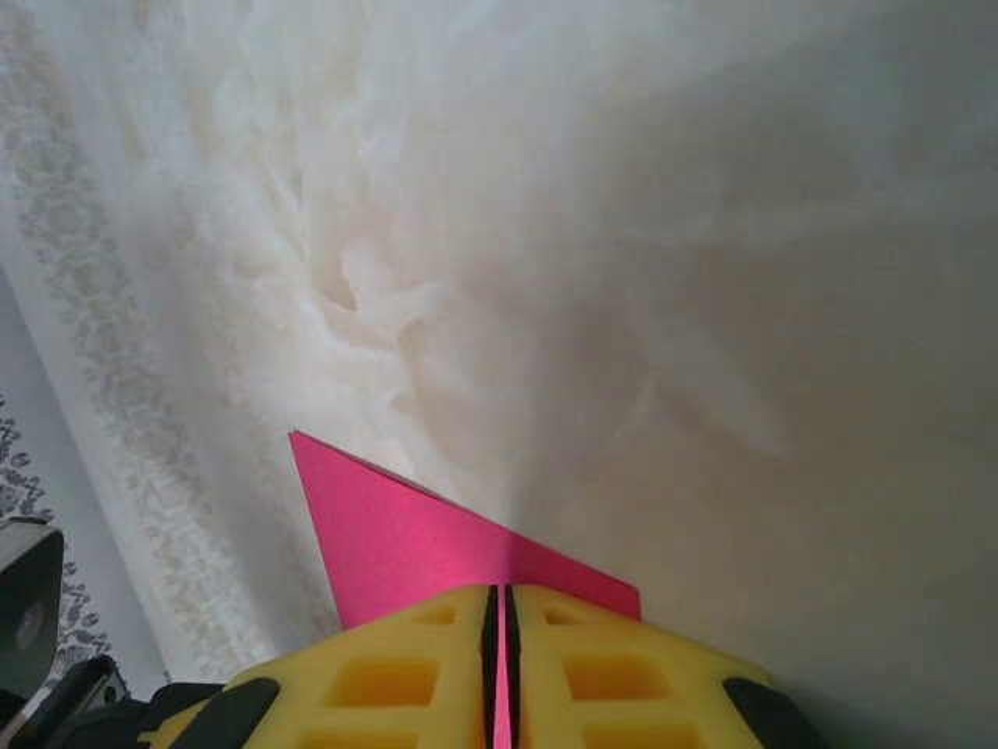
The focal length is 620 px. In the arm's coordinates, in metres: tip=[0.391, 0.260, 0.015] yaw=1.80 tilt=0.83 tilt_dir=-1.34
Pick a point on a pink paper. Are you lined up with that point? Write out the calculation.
Pink paper: pixel (396, 545)
Going straight down, the gripper lands at: (518, 602)
Offset right in the picture ≈ -0.033 m
Offset up in the picture ≈ -0.010 m (measured in the arm's xy plane; from this camera angle, the point appears above the landing spot)
Picture right, in the arm's axes = (cos(yaw), sin(yaw)) = (cos(1.80), sin(1.80)) = (-0.227, 0.974)
Picture up, in the arm's axes = (-sin(yaw), cos(yaw)) = (-0.974, -0.227)
Move = offset right * picture right + offset up * picture up = -0.033 * (-0.227, 0.974) + (-0.010) * (-0.974, -0.227) = (0.017, -0.030) m
Target = tip + move = (0.391, 0.260) + (0.017, -0.030) = (0.408, 0.230) m
Distance to move = sqrt(0.017^2 + (-0.030)^2) = 0.034 m
Lined up (within 0.02 m)? 0.034 >= 0.02, so no
